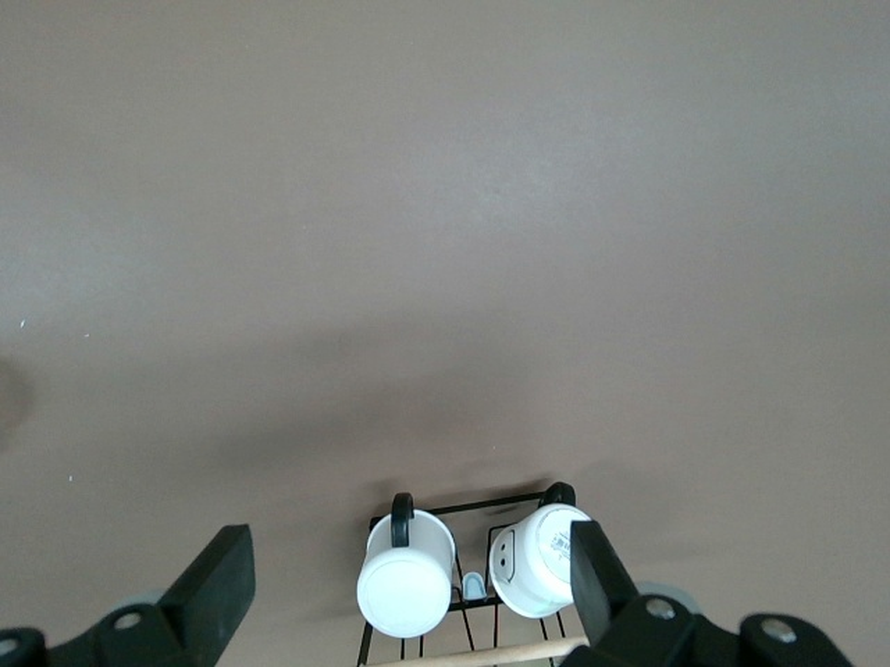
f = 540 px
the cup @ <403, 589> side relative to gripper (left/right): Left
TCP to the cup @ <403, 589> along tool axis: 11.8 in
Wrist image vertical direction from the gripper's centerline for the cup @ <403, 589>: Down
